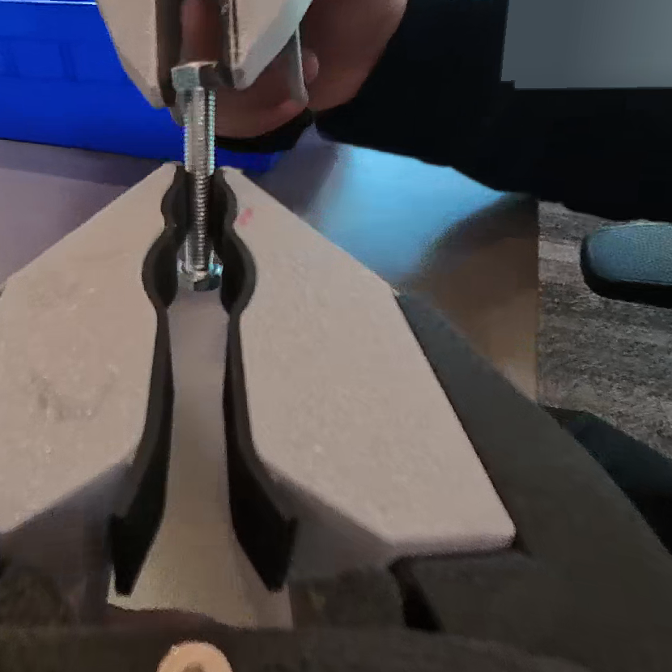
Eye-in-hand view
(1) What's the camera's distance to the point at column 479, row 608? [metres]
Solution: About 0.067 metres.
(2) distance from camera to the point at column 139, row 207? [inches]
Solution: About 4.2 inches.
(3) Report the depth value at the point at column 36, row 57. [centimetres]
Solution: About 36.7 centimetres.
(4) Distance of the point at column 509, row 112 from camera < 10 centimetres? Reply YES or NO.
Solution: NO.
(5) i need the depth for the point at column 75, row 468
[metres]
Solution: About 0.069 metres.
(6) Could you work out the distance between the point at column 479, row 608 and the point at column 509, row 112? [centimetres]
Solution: About 27.1 centimetres.
